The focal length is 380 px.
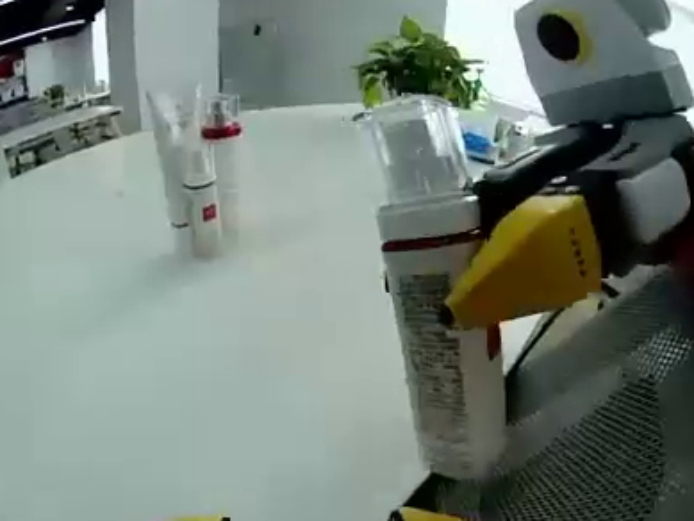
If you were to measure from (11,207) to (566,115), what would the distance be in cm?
82.9

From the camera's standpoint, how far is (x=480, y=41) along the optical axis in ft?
6.86

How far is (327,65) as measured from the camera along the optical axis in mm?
2697

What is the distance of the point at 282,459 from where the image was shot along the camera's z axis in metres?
0.19

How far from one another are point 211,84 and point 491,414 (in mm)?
3013

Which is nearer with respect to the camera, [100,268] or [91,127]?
[100,268]

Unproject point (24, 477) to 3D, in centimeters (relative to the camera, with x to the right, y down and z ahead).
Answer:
(-19.8, 12.1, 13.7)

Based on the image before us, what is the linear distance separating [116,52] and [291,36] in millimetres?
1365

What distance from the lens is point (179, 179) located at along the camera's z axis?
13.09 inches

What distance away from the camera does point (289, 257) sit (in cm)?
37.9

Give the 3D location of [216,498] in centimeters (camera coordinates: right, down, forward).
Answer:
(-6.8, 12.3, 16.0)

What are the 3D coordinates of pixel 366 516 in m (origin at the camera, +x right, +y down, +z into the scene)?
(0.014, 0.131, 0.163)

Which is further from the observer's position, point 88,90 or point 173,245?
point 88,90

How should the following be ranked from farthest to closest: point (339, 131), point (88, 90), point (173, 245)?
point (88, 90), point (339, 131), point (173, 245)

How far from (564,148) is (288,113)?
1.23m

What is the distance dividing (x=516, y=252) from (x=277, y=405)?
7.21 inches

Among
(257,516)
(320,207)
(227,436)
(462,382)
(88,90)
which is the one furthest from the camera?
(88,90)

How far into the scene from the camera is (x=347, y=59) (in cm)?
259.6

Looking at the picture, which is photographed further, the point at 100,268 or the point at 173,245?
the point at 173,245

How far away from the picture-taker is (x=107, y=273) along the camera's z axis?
331mm

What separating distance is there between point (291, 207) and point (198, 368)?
29.2cm

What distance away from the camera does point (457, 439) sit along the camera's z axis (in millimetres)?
106

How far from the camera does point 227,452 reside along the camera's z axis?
0.611 ft
